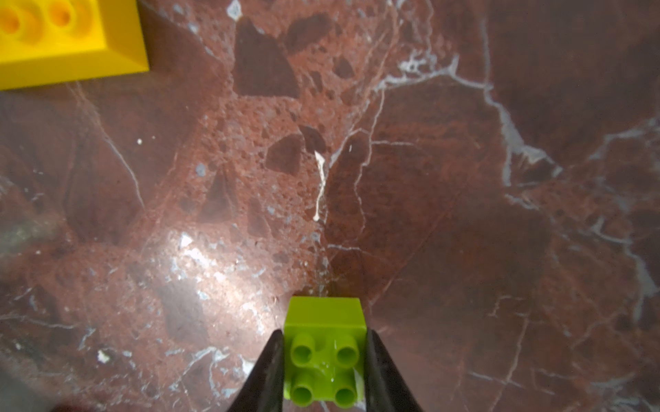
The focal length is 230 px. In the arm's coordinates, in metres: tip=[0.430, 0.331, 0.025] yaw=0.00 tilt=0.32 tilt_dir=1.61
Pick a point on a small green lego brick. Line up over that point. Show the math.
Small green lego brick: at (325, 321)
Where the gripper would land: (323, 340)
Error right in the image ≈ 0.001 m
Error up in the image ≈ 0.011 m
Image right, in the arm's axes = (cos(yaw), sin(yaw)) = (cos(0.00), sin(0.00)) = (1.000, 0.000)
Image up, in the arm's axes = (-sin(yaw), cos(yaw)) = (0.000, 1.000)
Move = error right × image right + error up × image up = 0.001 × (1.000, 0.000) + 0.011 × (0.000, 1.000) = (0.001, 0.011) m
Goal = tip + move = (0.430, 0.331) + (0.001, 0.011) = (0.431, 0.342) m
Distance to move = √(0.001² + 0.011²) = 0.011 m
Lined up before the move (within 0.02 m)? 0.011 < 0.02, so yes
